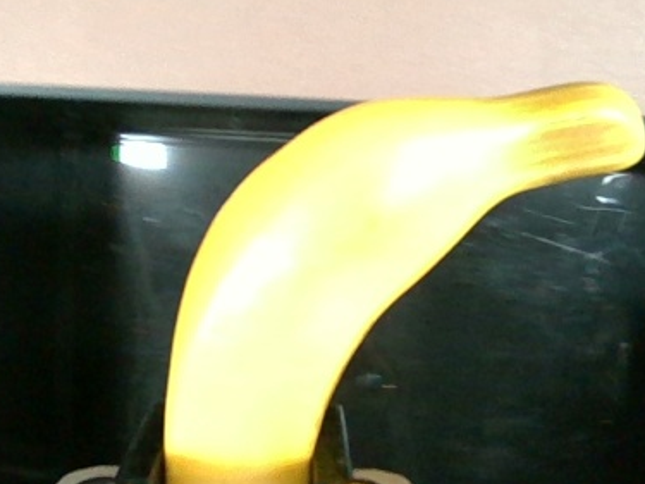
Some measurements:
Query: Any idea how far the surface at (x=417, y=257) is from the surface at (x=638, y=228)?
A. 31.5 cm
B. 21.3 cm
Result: B
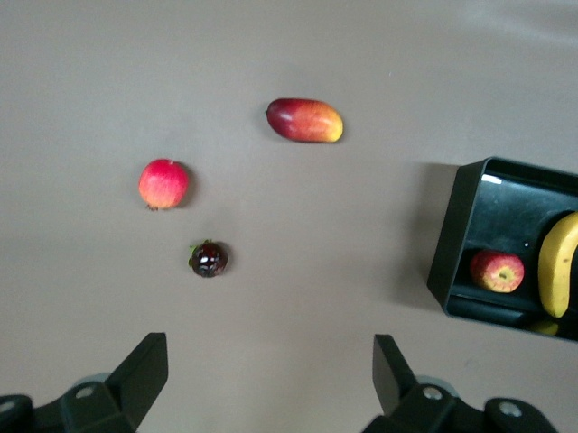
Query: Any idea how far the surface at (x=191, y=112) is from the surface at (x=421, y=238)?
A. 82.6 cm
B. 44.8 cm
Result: B
